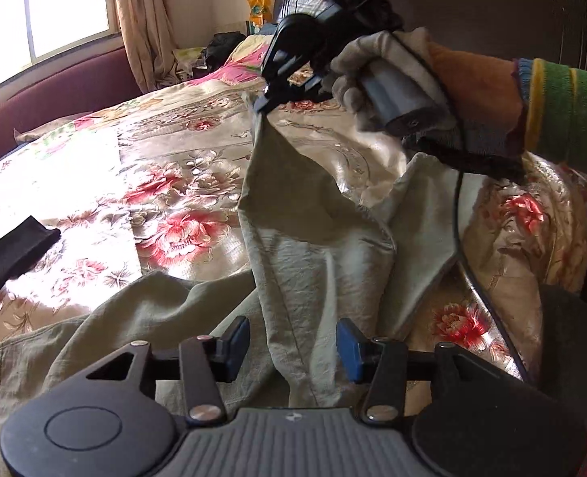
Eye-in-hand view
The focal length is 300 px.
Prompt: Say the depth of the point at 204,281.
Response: roughly 10.1 inches

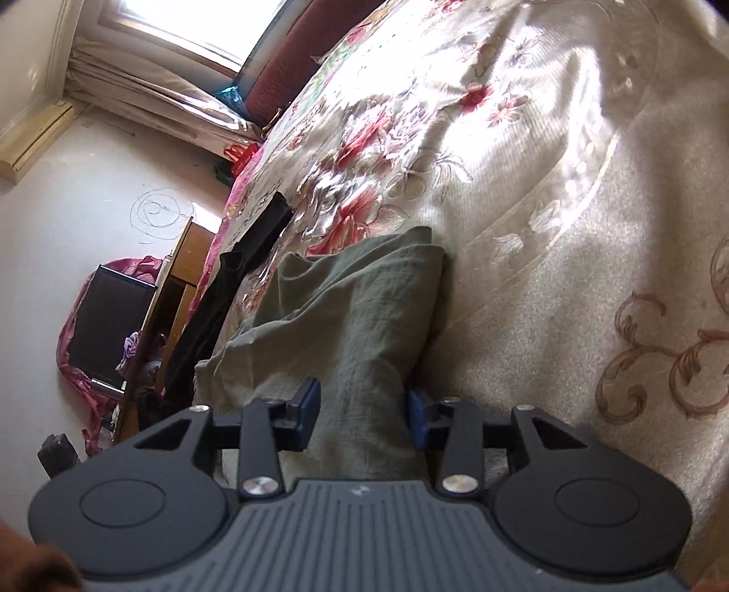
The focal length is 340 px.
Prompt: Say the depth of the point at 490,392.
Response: roughly 4.8 inches

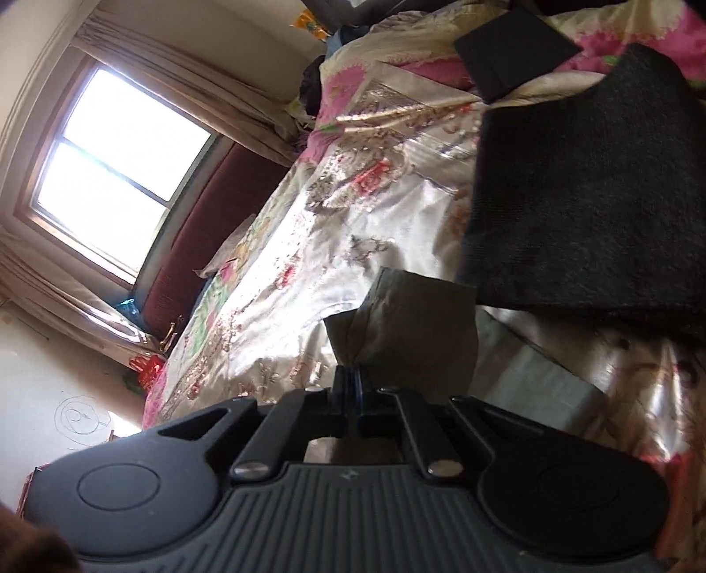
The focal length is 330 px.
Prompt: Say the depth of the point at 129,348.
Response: roughly 82.3 inches

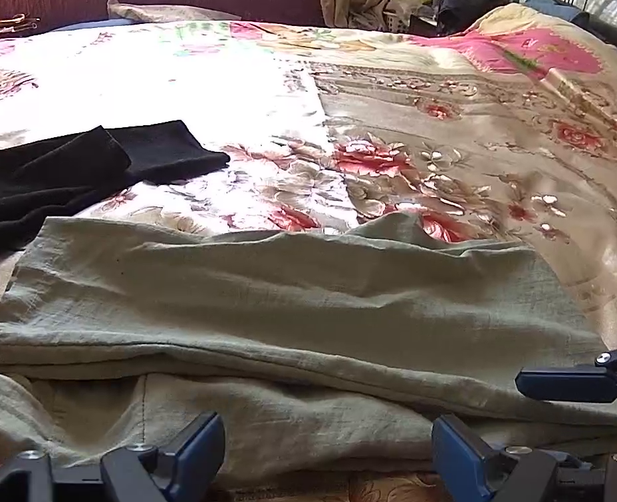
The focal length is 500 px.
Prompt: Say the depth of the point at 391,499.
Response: roughly 7.6 inches

